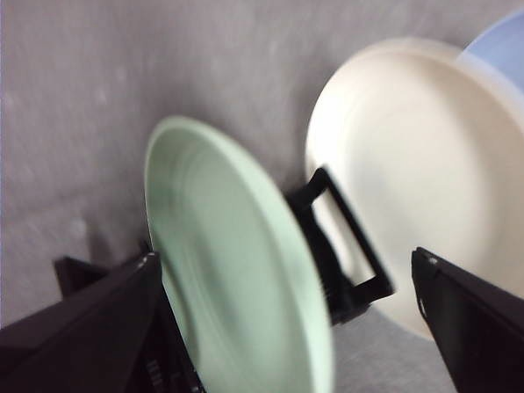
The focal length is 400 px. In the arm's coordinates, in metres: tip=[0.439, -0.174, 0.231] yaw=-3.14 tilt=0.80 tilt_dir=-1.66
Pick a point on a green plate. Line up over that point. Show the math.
Green plate: pixel (237, 261)
Spot straight below the gripper: (274, 297)
Offset right in the image ≈ -0.020 m
Offset up in the image ≈ 0.027 m
Image right, in the arm's axes = (cos(yaw), sin(yaw)) = (cos(-3.14), sin(-3.14)) = (-1.000, -0.002)
Image up, in the arm's axes = (-sin(yaw), cos(yaw)) = (0.002, -1.000)
Move = offset right * image right + offset up * image up = -0.020 * (-1.000, -0.002) + 0.027 * (0.002, -1.000) = (0.020, -0.027) m
Goal = tip + move = (0.439, -0.174) + (0.020, -0.027) = (0.459, -0.201) m
Length of the move = sqrt(0.020^2 + (-0.027)^2) = 0.034 m
Lined up before moving (within 0.02 m)? 0.034 >= 0.02, so no
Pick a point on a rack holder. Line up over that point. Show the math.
Rack holder: pixel (328, 268)
Spot straight below the gripper: (274, 297)
Offset right in the image ≈ 0.053 m
Offset up in the image ≈ 0.044 m
Image right, in the arm's axes = (cos(yaw), sin(yaw)) = (cos(-3.14), sin(-3.14)) = (-1.000, -0.002)
Image up, in the arm's axes = (-sin(yaw), cos(yaw)) = (0.002, -1.000)
Move = offset right * image right + offset up * image up = 0.053 * (-1.000, -0.002) + 0.044 * (0.002, -1.000) = (-0.053, -0.044) m
Goal = tip + move = (0.439, -0.174) + (-0.053, -0.044) = (0.386, -0.218) m
Length of the move = sqrt((-0.053)^2 + (-0.044)^2) = 0.069 m
Lined up before moving (within 0.02 m)? 0.069 >= 0.02, so no
